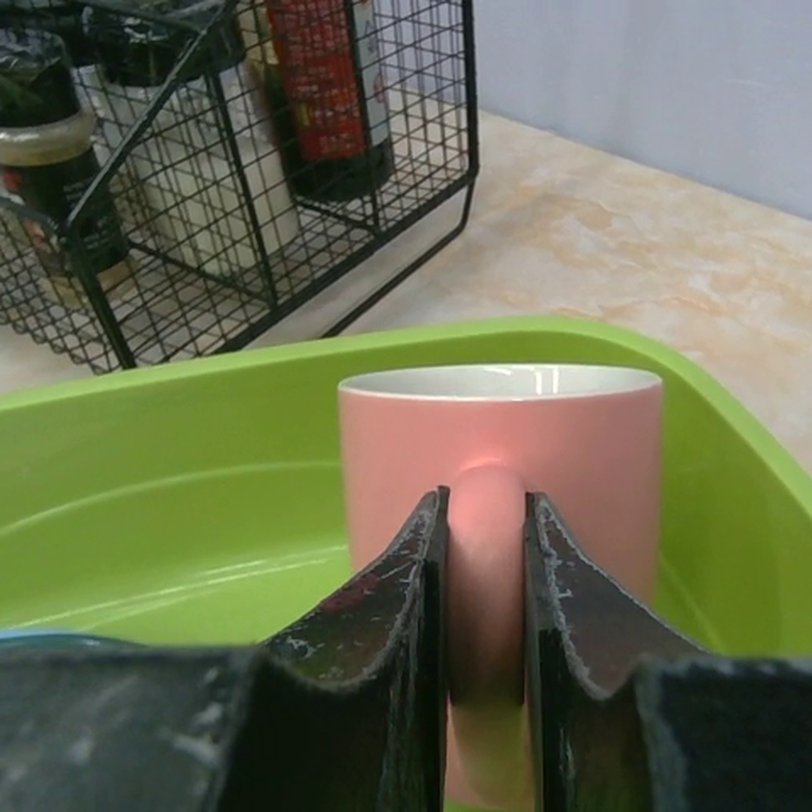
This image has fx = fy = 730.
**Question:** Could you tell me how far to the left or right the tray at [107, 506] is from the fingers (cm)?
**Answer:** That's 13.1 centimeters left.

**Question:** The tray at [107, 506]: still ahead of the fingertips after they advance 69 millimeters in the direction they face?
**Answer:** no

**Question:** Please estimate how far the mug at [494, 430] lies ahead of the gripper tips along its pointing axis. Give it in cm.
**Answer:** 1.2 centimeters in the pointing direction.

